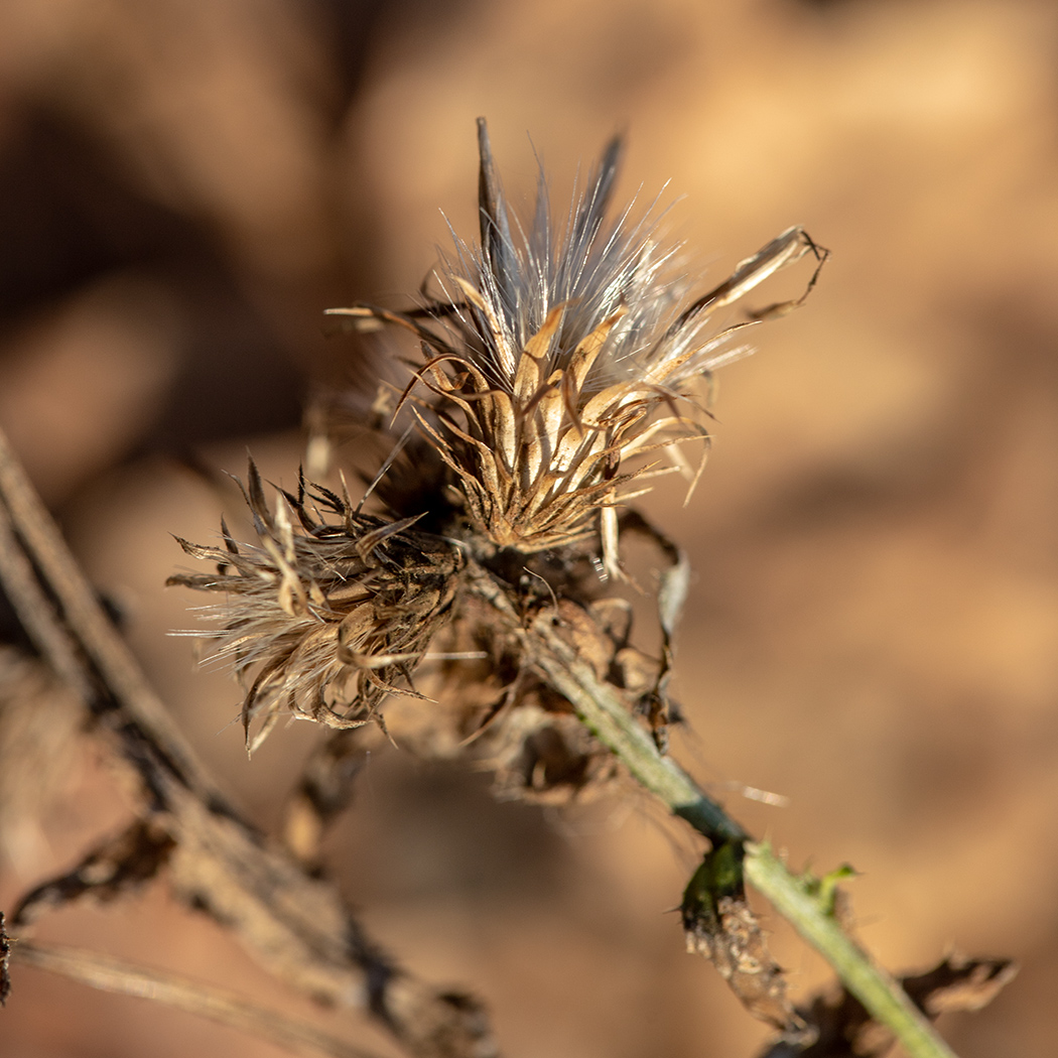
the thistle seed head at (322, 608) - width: 0.5 inches
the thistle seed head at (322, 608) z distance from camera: 2.3 inches
